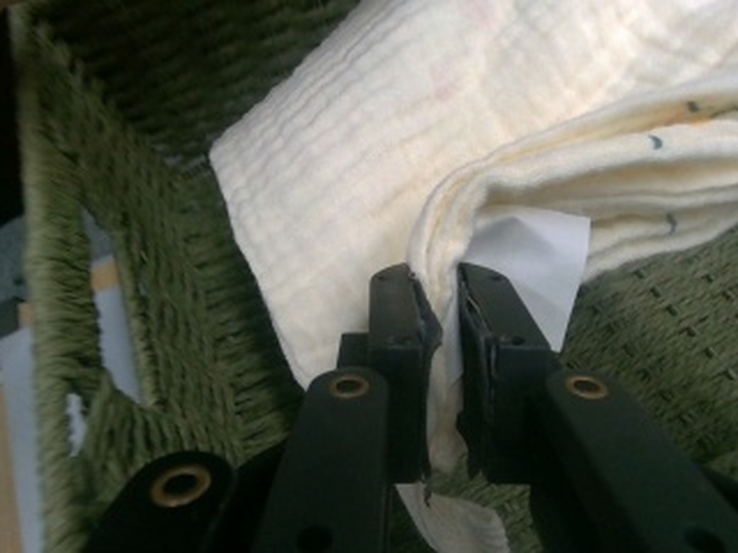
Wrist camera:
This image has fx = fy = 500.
how far point (349,293) from the green basket near (734,335)
(in centimeters)
Answer: 16.8cm.
how far point (176,307) from point (114,399)
(in centimeters)
Answer: 8.7cm.
how far point (100,49) from point (626,279)
(in centimeters)
Answer: 25.2cm.
how far point (630,337) from point (607,337)
(in centimeters)
Answer: 0.9cm.
